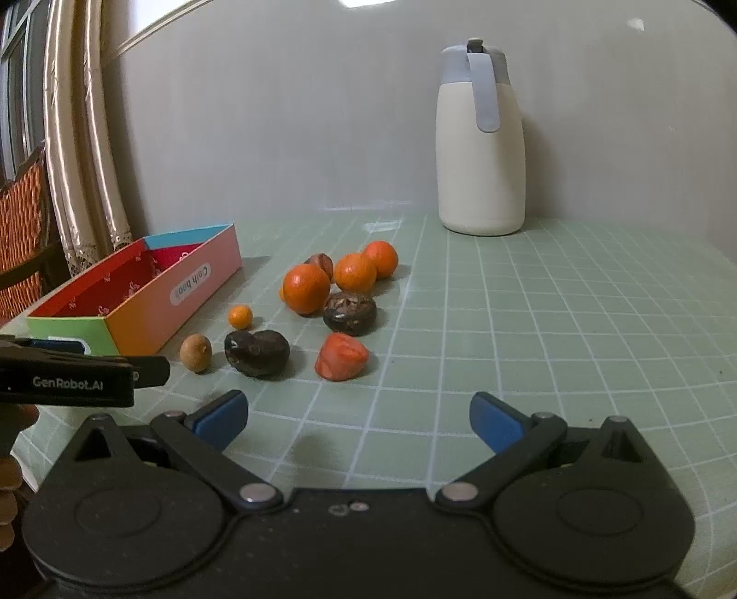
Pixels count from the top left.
the green-gridded bench at (576, 323) observed depth	23.8 centimetres.
the cream thermos jug at (481, 151) distance from viewpoint	37.7 centimetres.
point-to-point distance the cream thermos jug at (481, 151)–the green-gridded bench at (576, 323)	25.3 centimetres.
